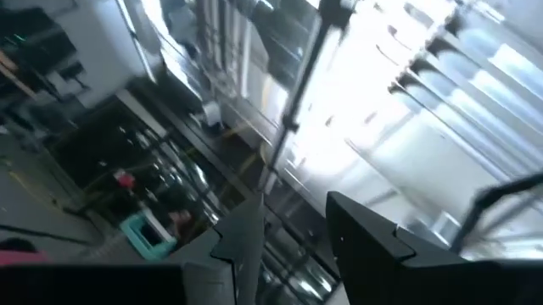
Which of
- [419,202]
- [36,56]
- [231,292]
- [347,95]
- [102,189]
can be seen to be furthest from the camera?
[102,189]

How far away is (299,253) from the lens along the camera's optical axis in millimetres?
3384

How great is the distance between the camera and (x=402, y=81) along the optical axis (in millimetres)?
2062

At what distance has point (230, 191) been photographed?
378.5 cm

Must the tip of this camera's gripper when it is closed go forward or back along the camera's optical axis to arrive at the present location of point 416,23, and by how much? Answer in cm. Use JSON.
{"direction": "forward", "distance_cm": 165.3}

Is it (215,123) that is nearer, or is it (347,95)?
(347,95)

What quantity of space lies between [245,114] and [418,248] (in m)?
3.47

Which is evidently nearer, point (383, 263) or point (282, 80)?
point (383, 263)

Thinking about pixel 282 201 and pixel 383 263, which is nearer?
pixel 383 263

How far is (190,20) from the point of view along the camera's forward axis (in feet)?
9.91

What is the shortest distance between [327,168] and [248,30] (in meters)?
1.65

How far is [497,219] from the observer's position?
180.5 centimetres

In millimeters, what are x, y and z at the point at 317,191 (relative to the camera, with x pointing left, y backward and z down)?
(-547, -3399, 450)

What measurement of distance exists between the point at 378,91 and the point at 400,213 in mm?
1331

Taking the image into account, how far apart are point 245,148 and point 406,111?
231.8cm

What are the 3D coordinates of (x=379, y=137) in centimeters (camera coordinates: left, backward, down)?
(-95.5, -246.6, -16.1)

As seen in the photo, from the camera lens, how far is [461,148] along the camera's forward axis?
2.11m

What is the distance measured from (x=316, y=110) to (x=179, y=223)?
2.34 metres

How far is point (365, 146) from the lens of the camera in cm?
262.6

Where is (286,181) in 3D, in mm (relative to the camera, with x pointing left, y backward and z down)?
(-171, -3637, 346)

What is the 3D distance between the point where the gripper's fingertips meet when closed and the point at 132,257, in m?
0.64

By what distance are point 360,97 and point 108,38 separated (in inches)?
122.47

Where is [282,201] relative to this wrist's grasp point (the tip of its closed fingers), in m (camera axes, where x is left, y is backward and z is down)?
(-0.114, -3.456, 0.573)

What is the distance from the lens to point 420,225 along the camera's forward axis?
106.65 inches

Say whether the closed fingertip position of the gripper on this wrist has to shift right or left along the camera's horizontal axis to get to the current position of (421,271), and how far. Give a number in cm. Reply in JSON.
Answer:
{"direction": "right", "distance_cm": 1.8}

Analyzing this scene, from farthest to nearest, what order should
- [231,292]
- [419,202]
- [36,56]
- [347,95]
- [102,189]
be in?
[102,189] > [36,56] > [419,202] > [347,95] > [231,292]

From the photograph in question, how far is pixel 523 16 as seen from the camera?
4.828 ft
